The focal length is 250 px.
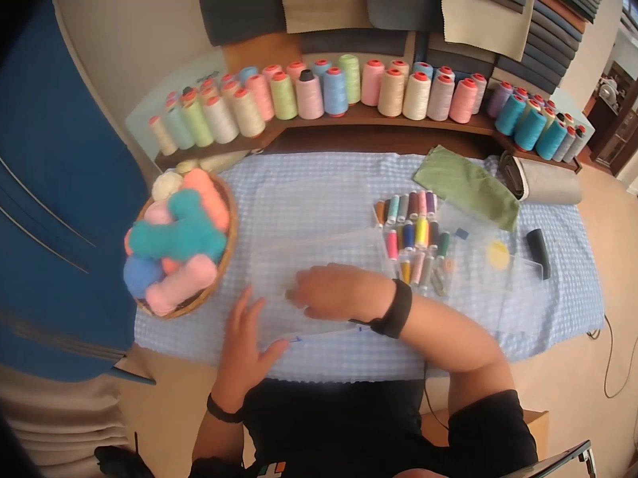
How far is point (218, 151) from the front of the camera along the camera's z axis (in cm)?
50.6

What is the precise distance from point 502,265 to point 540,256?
0.372 feet

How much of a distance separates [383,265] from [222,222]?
0.978 ft

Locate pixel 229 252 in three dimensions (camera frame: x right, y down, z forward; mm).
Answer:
(-150, 23, 392)

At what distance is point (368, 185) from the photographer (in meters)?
0.509

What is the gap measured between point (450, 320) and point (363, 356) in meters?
0.163

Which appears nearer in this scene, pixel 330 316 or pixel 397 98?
pixel 330 316

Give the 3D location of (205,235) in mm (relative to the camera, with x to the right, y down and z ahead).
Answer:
(-182, -5, 364)

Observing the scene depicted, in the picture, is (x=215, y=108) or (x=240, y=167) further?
(x=240, y=167)

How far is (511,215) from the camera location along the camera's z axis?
38.5 centimetres

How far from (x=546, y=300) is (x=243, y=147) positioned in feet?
2.413

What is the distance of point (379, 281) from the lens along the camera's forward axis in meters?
0.282

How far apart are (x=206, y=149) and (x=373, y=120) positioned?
387 mm

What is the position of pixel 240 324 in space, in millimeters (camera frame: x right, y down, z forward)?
(-122, 130, 347)

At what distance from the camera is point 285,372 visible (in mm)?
374

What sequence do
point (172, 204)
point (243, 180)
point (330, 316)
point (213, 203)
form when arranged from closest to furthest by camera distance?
point (330, 316)
point (172, 204)
point (213, 203)
point (243, 180)

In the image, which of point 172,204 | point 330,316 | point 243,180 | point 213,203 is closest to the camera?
point 330,316

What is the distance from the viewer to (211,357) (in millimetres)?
381

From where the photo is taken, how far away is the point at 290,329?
40.0cm

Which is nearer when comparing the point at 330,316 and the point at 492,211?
the point at 330,316

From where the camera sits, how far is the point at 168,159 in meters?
0.515

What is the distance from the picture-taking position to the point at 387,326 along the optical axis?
0.258m

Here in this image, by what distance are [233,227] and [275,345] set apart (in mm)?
210
